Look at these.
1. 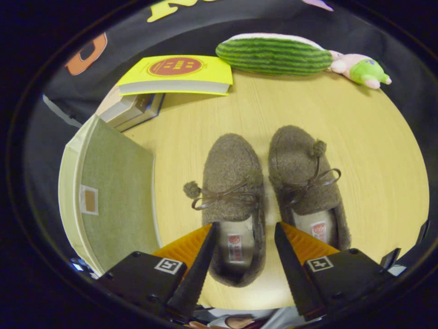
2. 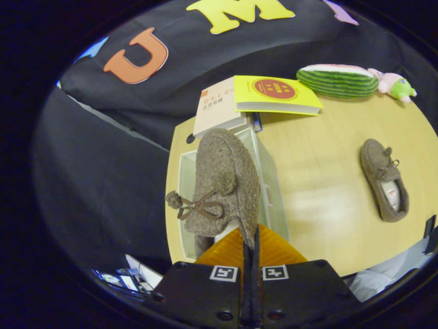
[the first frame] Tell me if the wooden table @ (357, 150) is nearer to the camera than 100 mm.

No.

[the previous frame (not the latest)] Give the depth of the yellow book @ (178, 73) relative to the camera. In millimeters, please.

277 mm.

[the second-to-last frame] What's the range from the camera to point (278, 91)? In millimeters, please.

283 mm.

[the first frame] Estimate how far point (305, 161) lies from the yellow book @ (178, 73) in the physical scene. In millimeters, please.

338 mm.

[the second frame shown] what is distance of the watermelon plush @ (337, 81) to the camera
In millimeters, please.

271 mm.

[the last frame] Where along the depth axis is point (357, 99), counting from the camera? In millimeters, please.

295 mm.

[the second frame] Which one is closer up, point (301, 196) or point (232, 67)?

Point (301, 196).

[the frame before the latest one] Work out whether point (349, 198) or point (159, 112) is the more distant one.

Point (159, 112).

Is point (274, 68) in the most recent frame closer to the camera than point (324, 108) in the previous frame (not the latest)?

No.

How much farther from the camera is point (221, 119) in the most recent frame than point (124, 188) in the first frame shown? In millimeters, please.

204 mm.

